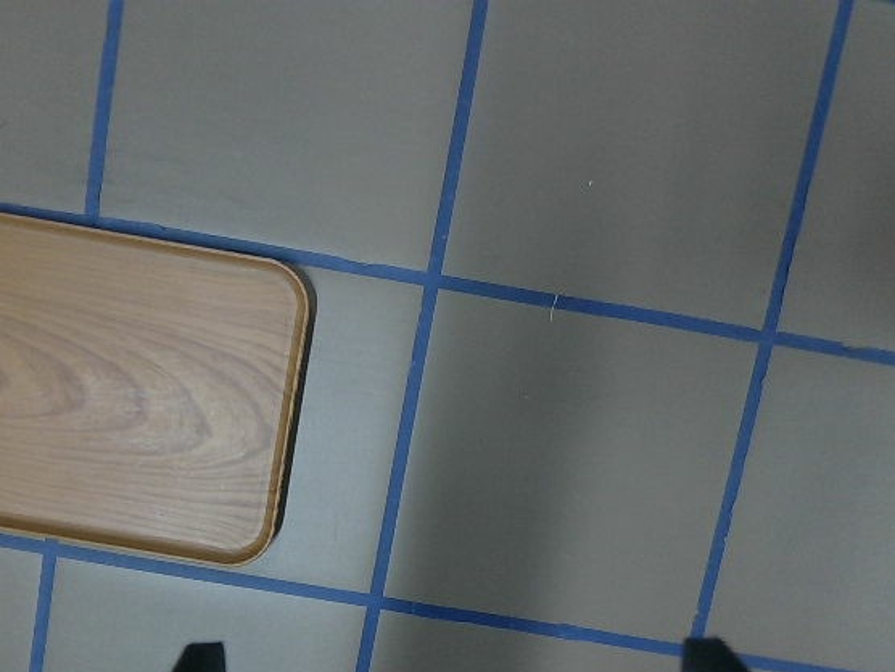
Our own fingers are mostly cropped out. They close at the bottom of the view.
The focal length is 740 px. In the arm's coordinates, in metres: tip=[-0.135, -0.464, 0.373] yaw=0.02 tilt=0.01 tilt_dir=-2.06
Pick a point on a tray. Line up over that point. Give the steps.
Tray: at (81, 377)
Spot straight below the gripper: (410, 410)
Error right in the image ~ -0.235 m
Error up in the image ~ 0.025 m
Image right, in the arm's axes = (cos(yaw), sin(yaw)) = (cos(0.02), sin(0.02)) = (1.000, 0.020)
Image up, in the arm's axes = (-sin(yaw), cos(yaw)) = (-0.020, 1.000)
Move = error right * image right + error up * image up = -0.235 * (1.000, 0.020) + 0.025 * (-0.020, 1.000) = (-0.235, 0.020) m
New position = tip + move = (-0.135, -0.464) + (-0.235, 0.020) = (-0.370, -0.444) m
Distance to move = sqrt((-0.235)**2 + 0.020**2) = 0.236 m
Already lined up (within 0.02 m)? 0.236 >= 0.02, so no
